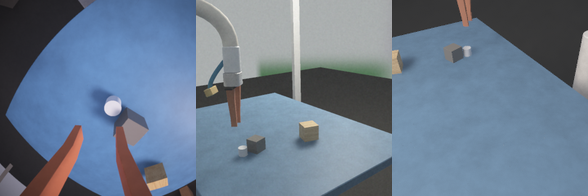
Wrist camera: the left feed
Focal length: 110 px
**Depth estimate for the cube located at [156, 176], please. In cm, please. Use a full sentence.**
From the viewpoint of this photo, the cube located at [156, 176] is 22.6 cm away.

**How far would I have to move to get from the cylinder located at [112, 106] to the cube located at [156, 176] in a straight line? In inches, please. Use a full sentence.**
The actual distance between the cylinder located at [112, 106] and the cube located at [156, 176] is close to 9.3 in.

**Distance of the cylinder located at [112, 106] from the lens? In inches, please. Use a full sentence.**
From where the picture was taken, the cylinder located at [112, 106] is about 7.7 in away.

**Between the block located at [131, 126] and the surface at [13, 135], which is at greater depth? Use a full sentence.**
Depth comparison of the block located at [131, 126] and the surface at [13, 135]: the farther is the surface at [13, 135].

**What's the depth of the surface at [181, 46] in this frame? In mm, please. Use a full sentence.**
The surface at [181, 46] sits 160 mm from the camera.

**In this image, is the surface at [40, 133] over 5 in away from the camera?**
Yep.

